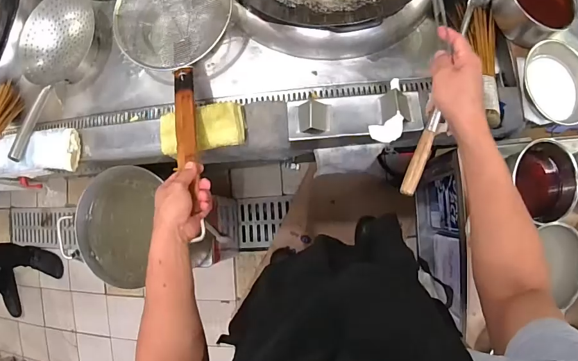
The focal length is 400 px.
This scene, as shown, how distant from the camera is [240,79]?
0.85 metres

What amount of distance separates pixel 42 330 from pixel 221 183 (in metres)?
1.17

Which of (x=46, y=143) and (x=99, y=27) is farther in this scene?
(x=99, y=27)

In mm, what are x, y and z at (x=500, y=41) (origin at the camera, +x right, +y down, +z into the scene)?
(466, -293, 733)

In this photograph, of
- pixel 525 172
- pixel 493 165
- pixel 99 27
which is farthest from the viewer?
pixel 99 27

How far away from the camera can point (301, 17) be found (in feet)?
2.38

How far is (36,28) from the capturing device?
81.5 cm

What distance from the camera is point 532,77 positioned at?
2.036 ft

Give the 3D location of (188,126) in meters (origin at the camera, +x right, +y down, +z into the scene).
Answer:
(-0.177, -0.095, 0.679)

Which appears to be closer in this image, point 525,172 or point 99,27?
point 525,172

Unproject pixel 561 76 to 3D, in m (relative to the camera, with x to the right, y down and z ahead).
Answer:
(0.547, -0.193, 0.628)

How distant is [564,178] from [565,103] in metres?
0.15

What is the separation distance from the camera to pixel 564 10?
0.60 meters

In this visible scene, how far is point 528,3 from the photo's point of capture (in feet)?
1.99

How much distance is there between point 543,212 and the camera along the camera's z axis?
632 mm

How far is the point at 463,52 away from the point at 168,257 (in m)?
0.48

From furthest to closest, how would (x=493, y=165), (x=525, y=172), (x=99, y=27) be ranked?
(x=99, y=27)
(x=525, y=172)
(x=493, y=165)

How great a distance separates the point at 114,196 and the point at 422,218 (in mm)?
928

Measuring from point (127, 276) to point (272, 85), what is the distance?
60.3cm

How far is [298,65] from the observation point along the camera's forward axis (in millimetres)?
826

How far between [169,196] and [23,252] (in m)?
1.46

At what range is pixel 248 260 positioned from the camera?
1508 mm
